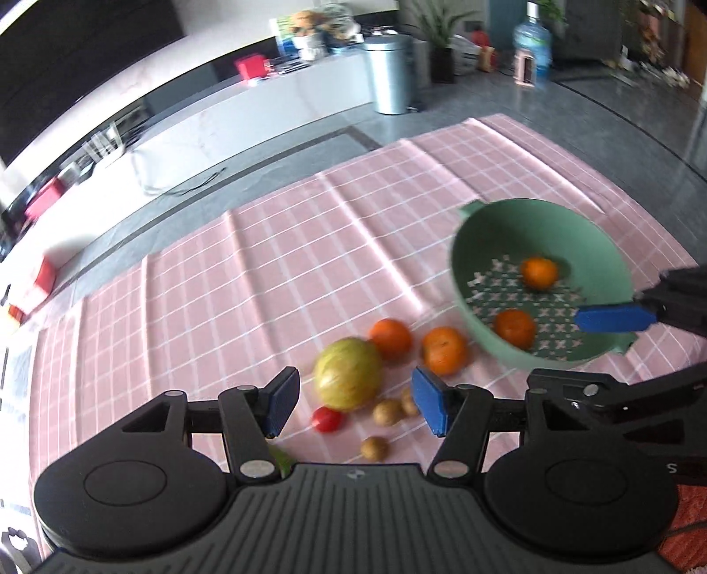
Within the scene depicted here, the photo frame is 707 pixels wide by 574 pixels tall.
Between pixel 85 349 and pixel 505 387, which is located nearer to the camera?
pixel 505 387

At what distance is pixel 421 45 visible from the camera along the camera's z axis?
1382 millimetres

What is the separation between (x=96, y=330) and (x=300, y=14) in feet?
5.431

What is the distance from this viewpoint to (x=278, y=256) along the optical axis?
1.424 feet

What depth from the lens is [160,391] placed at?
343 mm

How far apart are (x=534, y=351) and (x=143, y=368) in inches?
18.56

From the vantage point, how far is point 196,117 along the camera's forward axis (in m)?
1.228

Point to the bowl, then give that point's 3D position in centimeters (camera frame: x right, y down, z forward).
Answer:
(486, 239), at (14.5, -6.2, 33.9)

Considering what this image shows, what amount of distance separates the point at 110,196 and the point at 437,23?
1978mm

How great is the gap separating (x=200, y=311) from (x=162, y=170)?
4.343 ft

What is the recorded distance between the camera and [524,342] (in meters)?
0.276

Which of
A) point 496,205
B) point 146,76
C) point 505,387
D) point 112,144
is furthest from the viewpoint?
point 112,144

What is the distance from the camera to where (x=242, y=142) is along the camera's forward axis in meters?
1.434

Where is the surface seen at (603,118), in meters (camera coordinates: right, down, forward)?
(1.428, -1.016, 1.280)

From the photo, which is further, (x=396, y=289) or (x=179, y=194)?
(x=179, y=194)

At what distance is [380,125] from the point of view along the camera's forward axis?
1392 mm

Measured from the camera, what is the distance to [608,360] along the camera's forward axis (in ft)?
0.897

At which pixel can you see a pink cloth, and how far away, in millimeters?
(274,247), 446 millimeters

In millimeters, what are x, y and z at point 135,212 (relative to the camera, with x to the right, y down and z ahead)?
(-1121, -425, 1377)

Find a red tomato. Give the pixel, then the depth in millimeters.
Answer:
[327,418], 282 millimeters

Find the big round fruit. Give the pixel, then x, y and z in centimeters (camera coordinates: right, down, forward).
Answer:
(348, 373), at (-0.5, 6.5, 26.7)
